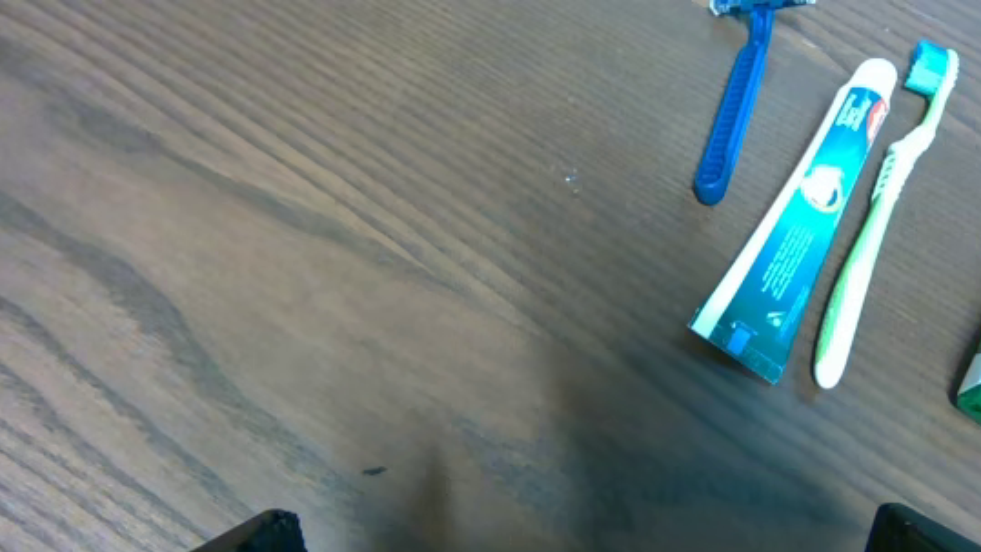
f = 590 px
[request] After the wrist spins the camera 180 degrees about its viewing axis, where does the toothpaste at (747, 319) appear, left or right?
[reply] left
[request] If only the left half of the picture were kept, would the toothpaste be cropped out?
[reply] yes
